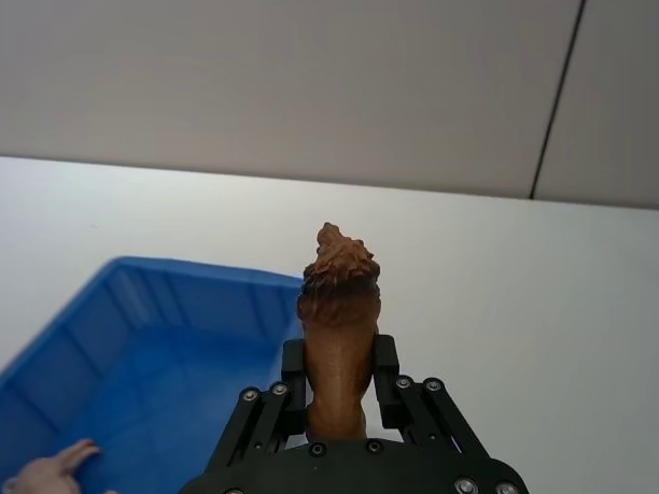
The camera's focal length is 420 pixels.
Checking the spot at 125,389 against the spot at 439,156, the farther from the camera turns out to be the spot at 439,156.
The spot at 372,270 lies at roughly 156 mm from the camera.
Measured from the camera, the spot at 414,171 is 543 mm away.
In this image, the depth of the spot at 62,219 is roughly 523 mm.
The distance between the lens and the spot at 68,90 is 583 mm.
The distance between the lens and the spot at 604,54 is 418 mm.
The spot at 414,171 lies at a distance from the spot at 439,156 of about 38 mm.
